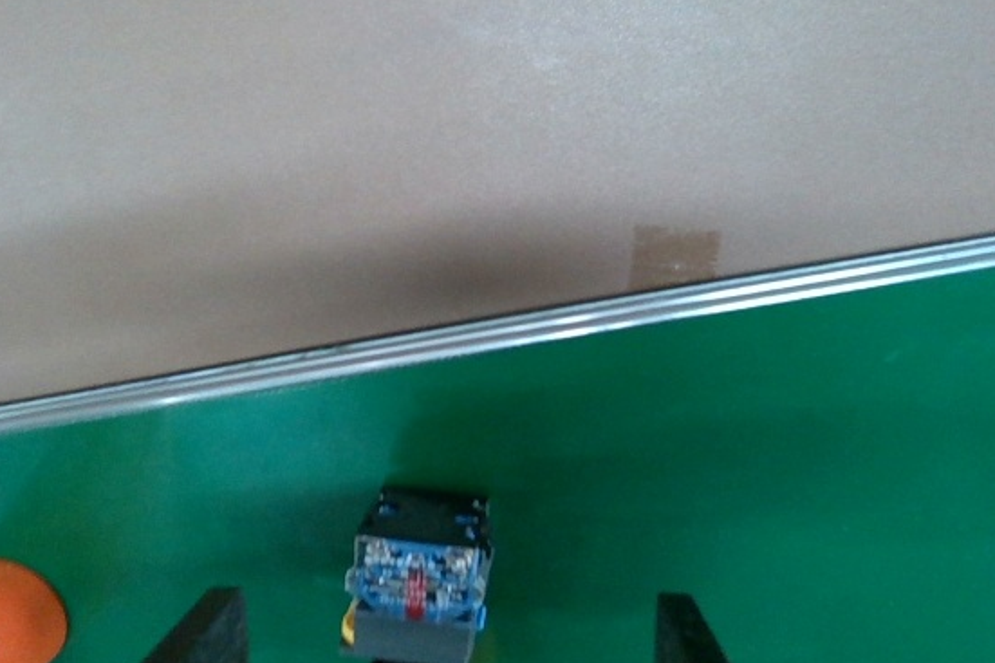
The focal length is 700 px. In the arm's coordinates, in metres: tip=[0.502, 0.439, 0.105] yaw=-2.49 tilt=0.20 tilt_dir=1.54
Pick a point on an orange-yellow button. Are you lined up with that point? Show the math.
Orange-yellow button: pixel (421, 586)
Where the gripper would land: (469, 568)
Gap right in the image ≈ -0.013 m
Gap up in the image ≈ -0.005 m
Image right, in the arm's axes = (cos(yaw), sin(yaw)) = (cos(-2.49), sin(-2.49)) = (-0.795, -0.606)
Image up, in the arm's axes = (-sin(yaw), cos(yaw)) = (0.606, -0.795)
Move = gap right × image right + gap up × image up = -0.013 × (-0.795, -0.606) + (-0.005) × (0.606, -0.795) = (0.007, 0.012) m
New position = tip + move = (0.502, 0.439) + (0.007, 0.012) = (0.509, 0.451) m
Distance to move = √(0.007² + 0.012²) = 0.014 m
Lined up (within 0.02 m)? 0.014 < 0.02, so yes
